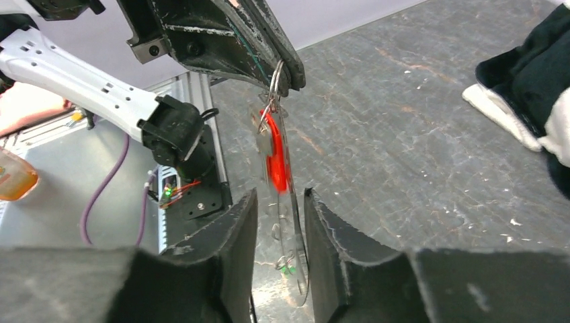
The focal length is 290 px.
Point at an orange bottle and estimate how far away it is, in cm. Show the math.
Pixel: (18, 174)
Edge pixels: (19, 157), (19, 198)
Apparent size = 198 - 157 = 41 px
Physical size: about 8.5 cm
Distance = focal length * physical size / apparent size = 290 * 8.5 / 41 = 60.1 cm
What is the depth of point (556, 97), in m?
0.35
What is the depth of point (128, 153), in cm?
59.9
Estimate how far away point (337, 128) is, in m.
0.51
